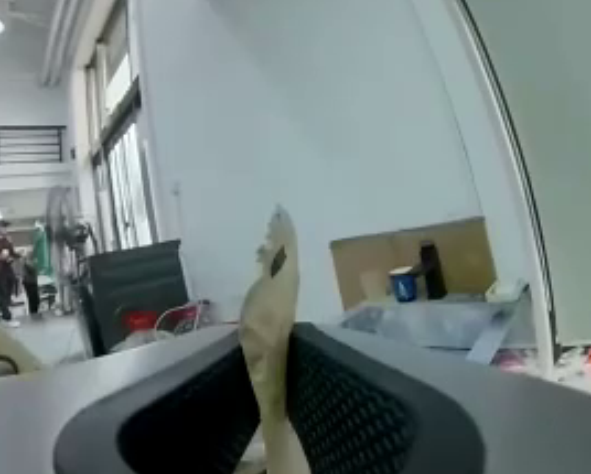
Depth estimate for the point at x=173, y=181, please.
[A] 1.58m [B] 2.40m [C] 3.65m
[B]

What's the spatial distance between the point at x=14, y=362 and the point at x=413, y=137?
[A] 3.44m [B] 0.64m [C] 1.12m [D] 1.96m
[C]

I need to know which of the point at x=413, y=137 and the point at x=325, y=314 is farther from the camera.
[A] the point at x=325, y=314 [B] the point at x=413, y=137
[A]

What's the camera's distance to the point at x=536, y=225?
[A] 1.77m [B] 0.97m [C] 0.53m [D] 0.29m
[B]

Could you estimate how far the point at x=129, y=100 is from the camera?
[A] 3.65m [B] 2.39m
[A]

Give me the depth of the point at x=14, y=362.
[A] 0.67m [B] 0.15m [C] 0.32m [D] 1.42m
[B]

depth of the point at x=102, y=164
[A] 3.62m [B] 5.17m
[B]

